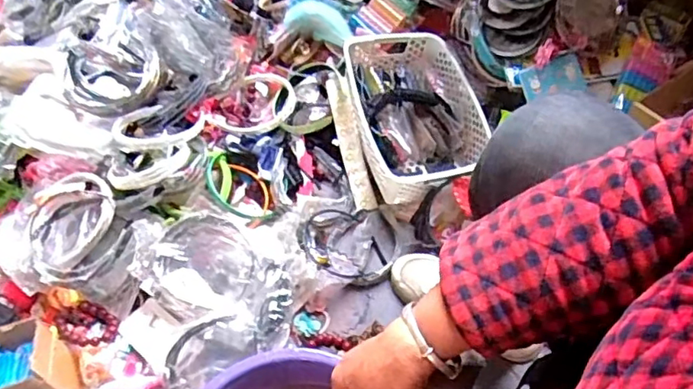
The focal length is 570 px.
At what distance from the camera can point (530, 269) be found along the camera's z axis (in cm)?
36.3

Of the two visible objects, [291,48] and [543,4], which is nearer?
[543,4]

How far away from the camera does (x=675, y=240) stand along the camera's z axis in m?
0.331

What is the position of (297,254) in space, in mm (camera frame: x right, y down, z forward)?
(-71, 90, 857)

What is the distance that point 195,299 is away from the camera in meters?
0.846

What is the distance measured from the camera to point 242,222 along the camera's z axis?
89.5cm

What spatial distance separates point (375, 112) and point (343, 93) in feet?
0.210

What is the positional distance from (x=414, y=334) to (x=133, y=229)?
23.53 inches

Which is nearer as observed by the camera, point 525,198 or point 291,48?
point 525,198

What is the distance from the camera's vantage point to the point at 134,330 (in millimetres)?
892

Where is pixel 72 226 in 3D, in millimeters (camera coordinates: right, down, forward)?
(-417, 51, 920)

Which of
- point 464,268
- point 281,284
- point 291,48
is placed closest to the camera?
point 464,268

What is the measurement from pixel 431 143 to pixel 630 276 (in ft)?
2.134

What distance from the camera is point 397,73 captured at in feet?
3.467

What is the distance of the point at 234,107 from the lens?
104.8cm

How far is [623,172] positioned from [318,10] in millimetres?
802

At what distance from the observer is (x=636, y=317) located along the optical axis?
273mm

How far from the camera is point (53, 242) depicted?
0.910m

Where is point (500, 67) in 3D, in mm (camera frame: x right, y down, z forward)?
(254, -208, 940)

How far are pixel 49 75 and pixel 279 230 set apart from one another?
48.7 centimetres

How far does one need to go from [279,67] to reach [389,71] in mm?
196

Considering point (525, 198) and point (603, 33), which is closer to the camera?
point (525, 198)

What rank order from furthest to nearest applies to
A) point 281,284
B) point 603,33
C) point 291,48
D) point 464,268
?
point 291,48, point 603,33, point 281,284, point 464,268
